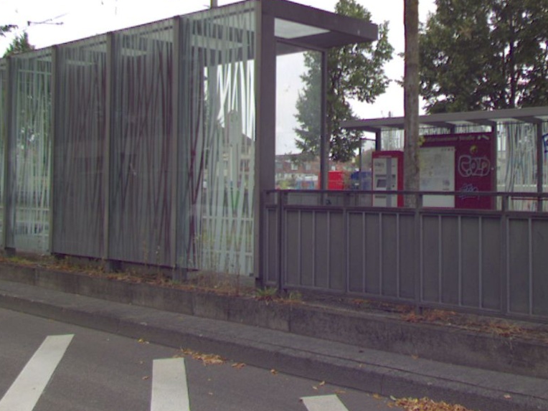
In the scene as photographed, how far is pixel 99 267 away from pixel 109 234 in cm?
56

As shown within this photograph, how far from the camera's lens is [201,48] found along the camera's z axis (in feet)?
24.3

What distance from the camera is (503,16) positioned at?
2915 cm

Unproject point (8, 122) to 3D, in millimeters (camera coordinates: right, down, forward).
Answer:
(-3594, -1106, 9788)

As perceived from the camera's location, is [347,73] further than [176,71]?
Yes

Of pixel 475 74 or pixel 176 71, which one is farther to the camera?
pixel 475 74

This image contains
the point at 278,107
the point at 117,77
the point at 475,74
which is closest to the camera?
the point at 278,107

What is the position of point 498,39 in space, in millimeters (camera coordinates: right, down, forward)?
(8824, -6330, 27471)

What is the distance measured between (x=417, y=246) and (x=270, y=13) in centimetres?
260

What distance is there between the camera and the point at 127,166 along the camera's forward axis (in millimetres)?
8106

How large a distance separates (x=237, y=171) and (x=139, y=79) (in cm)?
206

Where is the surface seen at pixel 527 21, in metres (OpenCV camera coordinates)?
(10.26, -7.24, 28.31)

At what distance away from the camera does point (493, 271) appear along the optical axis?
4947 mm

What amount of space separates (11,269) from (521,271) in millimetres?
6713

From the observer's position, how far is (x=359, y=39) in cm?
793

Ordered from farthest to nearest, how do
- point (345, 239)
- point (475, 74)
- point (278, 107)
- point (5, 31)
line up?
point (475, 74) > point (5, 31) > point (278, 107) > point (345, 239)

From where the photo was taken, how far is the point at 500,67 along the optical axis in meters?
28.8

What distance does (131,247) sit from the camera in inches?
317

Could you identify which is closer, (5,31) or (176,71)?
(176,71)

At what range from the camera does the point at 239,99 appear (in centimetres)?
681

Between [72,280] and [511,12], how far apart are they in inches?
924

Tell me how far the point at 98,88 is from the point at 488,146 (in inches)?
475

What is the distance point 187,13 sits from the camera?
283 inches
